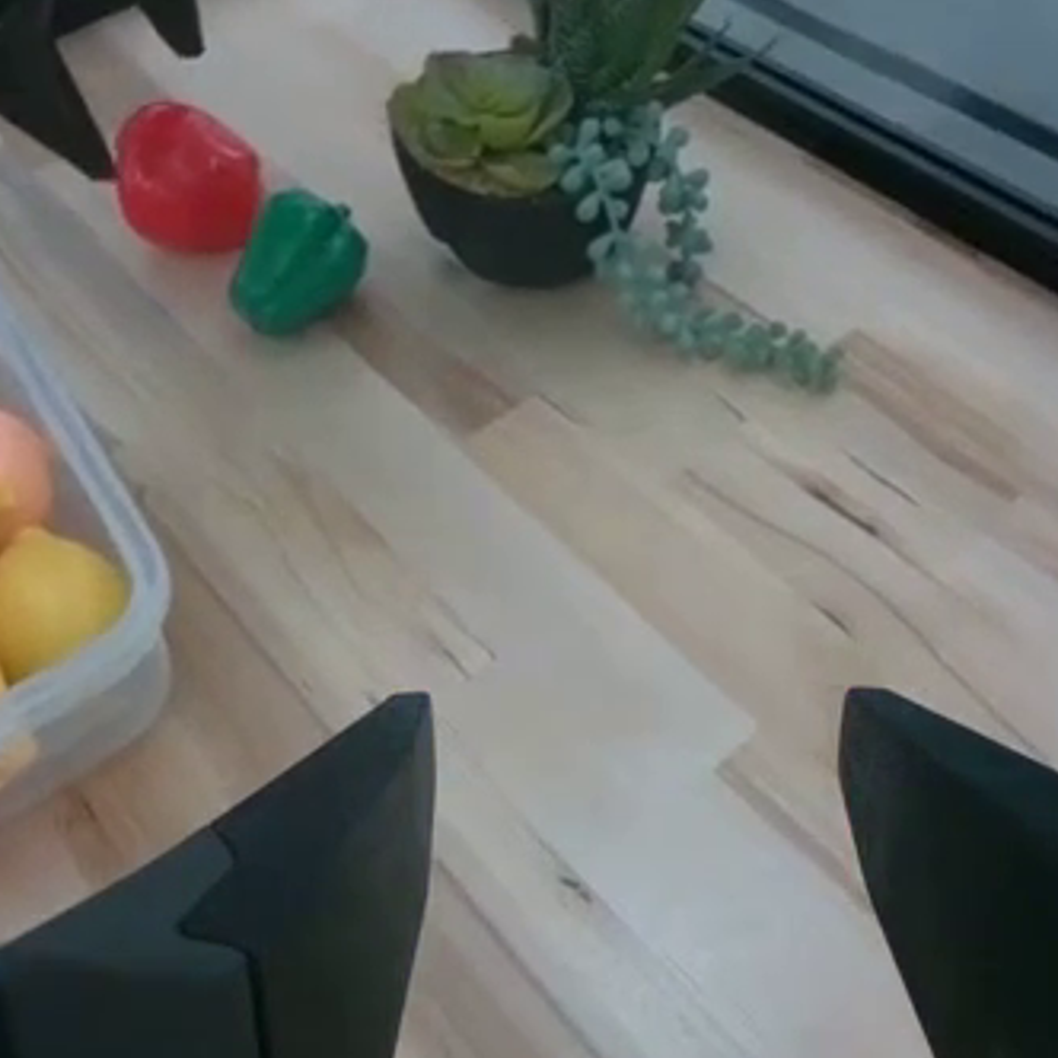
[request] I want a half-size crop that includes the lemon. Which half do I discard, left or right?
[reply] right
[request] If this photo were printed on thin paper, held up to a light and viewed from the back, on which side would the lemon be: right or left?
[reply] right
